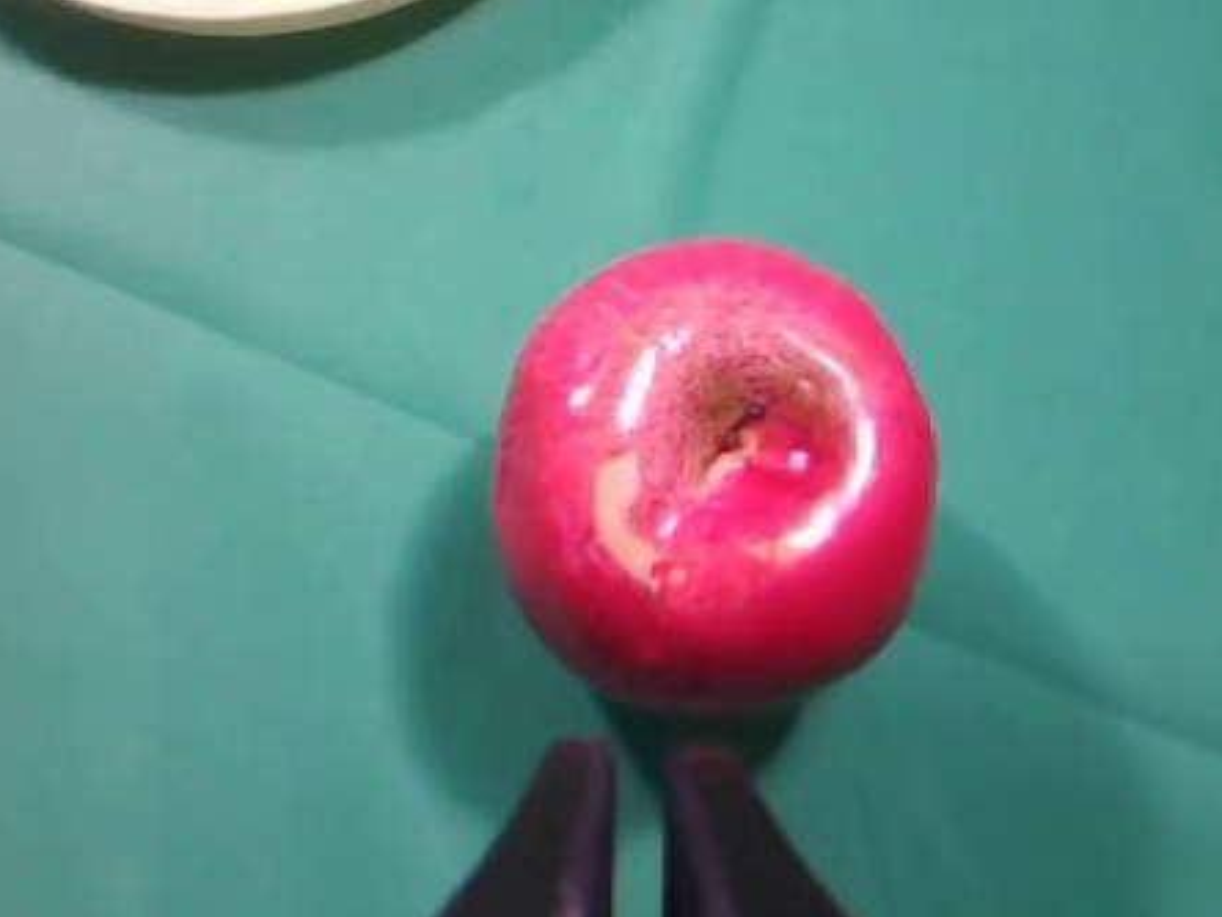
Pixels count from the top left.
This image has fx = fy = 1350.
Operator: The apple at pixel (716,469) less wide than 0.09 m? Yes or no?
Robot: Yes
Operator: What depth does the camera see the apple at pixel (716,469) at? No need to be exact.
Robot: Around 8 in
